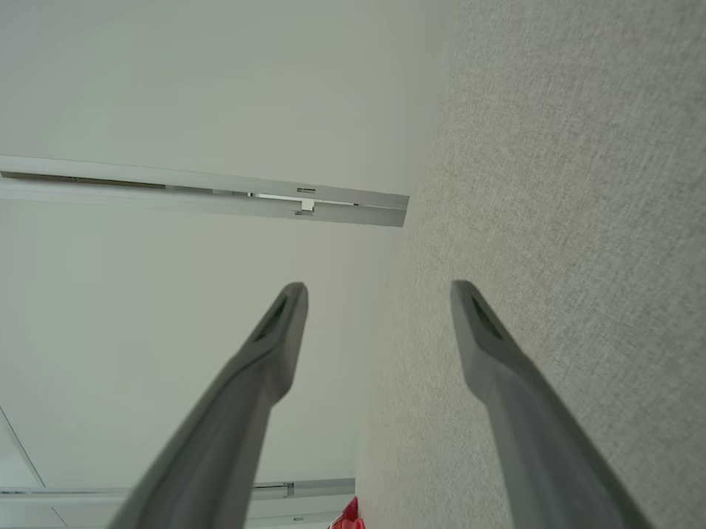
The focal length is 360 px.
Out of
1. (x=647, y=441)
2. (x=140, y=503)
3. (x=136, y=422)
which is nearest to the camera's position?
(x=140, y=503)

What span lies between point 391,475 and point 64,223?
76.8 cm

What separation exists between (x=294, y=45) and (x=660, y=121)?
616mm

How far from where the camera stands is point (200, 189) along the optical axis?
0.746 m

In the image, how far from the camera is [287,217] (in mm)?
772

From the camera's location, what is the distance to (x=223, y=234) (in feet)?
2.557

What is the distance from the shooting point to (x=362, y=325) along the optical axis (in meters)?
0.937

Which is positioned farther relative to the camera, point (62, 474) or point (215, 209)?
point (62, 474)

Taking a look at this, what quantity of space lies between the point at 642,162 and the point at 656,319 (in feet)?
0.193

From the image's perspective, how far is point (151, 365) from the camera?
94.0cm

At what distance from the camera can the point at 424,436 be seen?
0.317 metres

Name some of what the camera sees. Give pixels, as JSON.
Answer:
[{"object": "garment", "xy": [348, 518]}]

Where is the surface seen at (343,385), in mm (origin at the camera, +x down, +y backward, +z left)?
(345, -1040, 24)

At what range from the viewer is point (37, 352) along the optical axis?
882 millimetres

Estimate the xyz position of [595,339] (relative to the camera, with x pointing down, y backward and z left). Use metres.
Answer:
(0.032, -0.149, -0.103)

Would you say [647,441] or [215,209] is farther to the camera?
[215,209]

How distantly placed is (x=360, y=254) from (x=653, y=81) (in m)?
0.712

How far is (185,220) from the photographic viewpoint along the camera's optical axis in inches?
29.83
